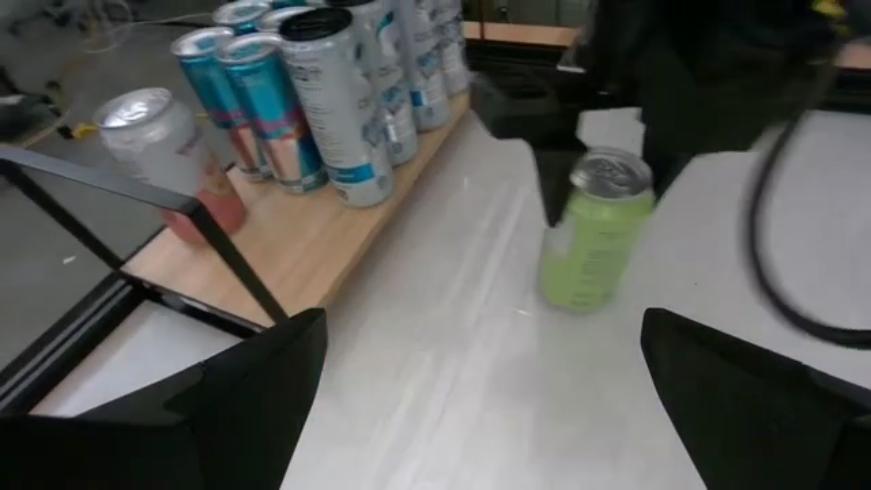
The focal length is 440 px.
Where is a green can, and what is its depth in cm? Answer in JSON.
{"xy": [588, 245], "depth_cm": 28.8}
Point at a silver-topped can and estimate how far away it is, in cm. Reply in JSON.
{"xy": [428, 80], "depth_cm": 42.7}
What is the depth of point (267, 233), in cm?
39.1
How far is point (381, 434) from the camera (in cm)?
30.8
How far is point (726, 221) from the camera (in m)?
0.403
